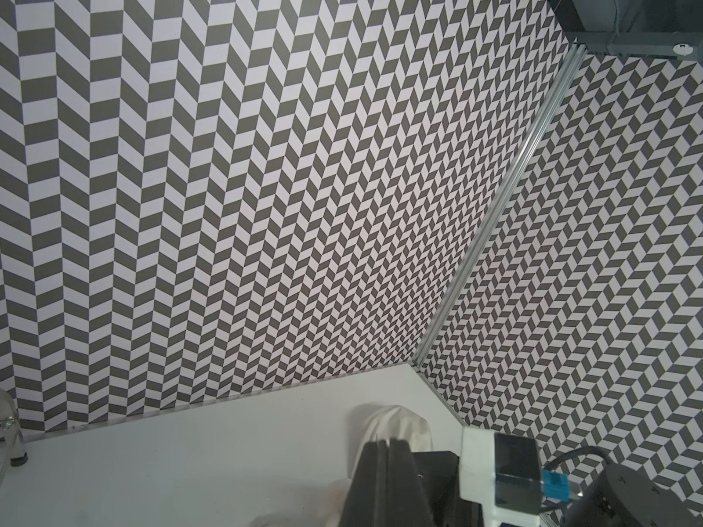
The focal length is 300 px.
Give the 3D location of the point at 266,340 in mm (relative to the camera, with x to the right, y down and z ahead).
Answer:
(-187, 159, 647)

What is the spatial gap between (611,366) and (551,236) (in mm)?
311

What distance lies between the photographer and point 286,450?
58.9 cm

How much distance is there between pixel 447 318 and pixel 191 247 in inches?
30.45

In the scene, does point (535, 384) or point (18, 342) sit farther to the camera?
point (535, 384)

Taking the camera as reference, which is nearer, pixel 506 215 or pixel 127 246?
pixel 127 246

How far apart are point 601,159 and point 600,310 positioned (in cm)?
33.2

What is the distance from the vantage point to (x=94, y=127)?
14.08 inches

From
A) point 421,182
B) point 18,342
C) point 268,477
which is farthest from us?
point 421,182

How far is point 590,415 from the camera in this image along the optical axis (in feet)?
2.267

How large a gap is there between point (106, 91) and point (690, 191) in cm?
99.0

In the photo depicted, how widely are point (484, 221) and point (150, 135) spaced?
0.817 meters

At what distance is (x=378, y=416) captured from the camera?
703 millimetres

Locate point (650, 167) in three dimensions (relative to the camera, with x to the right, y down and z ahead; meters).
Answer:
(0.637, -0.191, 0.629)

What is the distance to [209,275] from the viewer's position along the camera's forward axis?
0.514 m

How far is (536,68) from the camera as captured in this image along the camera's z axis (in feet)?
2.319

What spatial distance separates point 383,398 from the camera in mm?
840

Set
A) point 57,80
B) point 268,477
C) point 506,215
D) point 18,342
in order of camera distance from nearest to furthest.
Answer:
point 57,80 → point 18,342 → point 268,477 → point 506,215

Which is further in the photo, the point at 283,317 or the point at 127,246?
the point at 283,317

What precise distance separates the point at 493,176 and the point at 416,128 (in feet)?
1.083

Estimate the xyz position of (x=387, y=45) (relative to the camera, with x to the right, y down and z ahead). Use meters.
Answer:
(0.059, -0.334, 0.487)

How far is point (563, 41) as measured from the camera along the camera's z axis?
71.3 cm

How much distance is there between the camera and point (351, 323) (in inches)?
30.72
